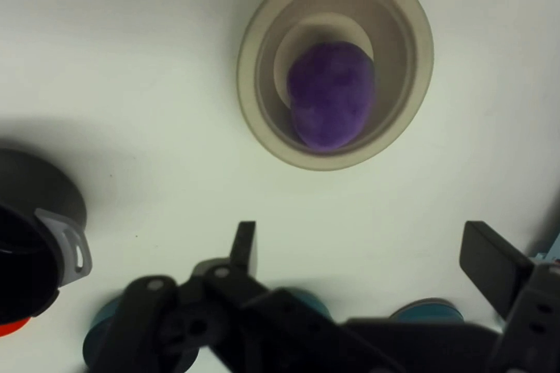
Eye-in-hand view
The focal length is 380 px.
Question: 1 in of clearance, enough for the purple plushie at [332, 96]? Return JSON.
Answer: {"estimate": false}

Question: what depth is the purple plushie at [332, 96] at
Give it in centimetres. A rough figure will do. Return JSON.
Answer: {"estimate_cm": 27}

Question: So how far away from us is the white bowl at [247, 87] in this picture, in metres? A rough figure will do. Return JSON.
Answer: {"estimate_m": 0.28}

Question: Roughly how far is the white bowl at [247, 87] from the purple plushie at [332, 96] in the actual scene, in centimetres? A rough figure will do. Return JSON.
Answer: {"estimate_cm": 6}

